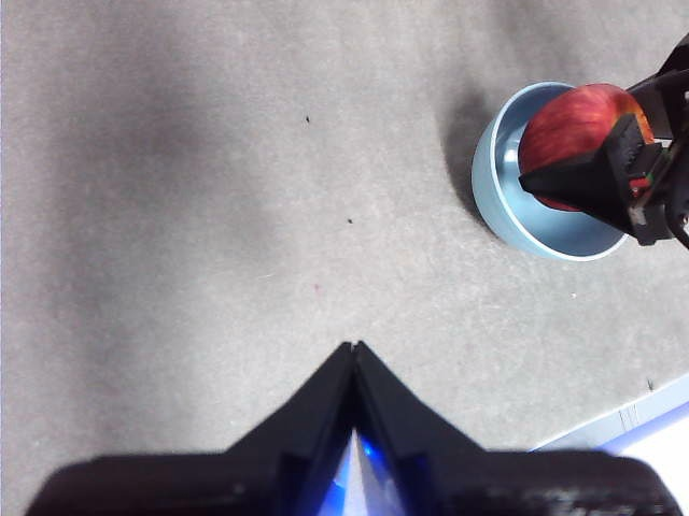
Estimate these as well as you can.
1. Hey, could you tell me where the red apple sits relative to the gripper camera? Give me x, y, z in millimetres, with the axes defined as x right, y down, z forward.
[126, -77, 282]
